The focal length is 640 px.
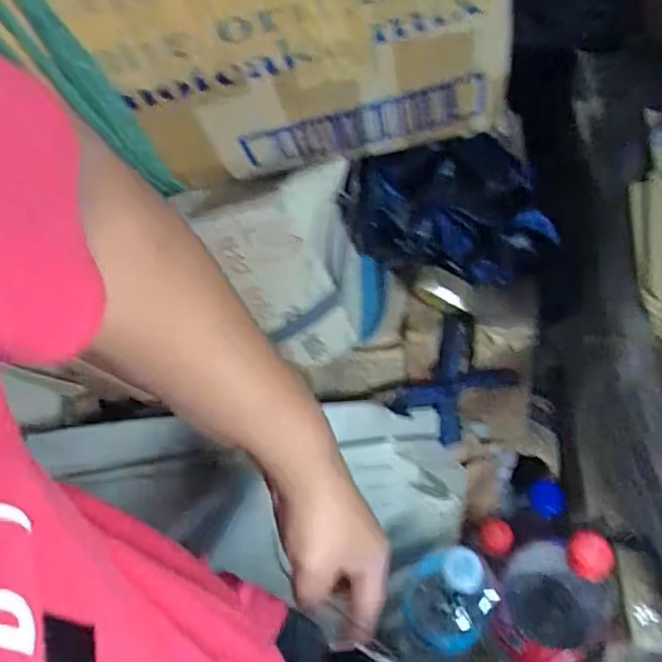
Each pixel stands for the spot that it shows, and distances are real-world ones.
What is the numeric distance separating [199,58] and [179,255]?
12.2cm

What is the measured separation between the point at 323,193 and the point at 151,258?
175 millimetres

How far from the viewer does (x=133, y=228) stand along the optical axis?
29.9cm

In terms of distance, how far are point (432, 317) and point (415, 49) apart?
22.4 cm

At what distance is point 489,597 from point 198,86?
1.516 feet

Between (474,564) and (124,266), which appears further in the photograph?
(474,564)

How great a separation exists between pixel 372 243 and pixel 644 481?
1.125 ft

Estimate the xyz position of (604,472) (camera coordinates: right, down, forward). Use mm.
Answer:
(270, 139, 615)

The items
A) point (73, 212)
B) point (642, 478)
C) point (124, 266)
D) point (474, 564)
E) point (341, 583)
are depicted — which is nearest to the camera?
point (73, 212)

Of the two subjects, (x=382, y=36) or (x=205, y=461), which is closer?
(x=382, y=36)

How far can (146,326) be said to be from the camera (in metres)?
0.31

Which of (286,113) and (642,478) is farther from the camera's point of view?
(642,478)

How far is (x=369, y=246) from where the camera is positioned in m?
0.56

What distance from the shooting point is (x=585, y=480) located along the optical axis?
62.0cm

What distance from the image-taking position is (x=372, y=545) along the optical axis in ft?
1.30

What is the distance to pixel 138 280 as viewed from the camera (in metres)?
0.30

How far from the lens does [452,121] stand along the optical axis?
43.0cm

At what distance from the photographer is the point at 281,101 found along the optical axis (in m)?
0.39

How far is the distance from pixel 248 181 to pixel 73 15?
156 mm

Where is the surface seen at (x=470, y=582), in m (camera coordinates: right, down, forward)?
(0.115, 0.207, 0.516)

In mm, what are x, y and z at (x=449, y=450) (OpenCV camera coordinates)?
(110, 111, 583)

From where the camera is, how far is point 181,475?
1.853 ft

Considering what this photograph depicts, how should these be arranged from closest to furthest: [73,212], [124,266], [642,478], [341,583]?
[73,212] → [124,266] → [341,583] → [642,478]
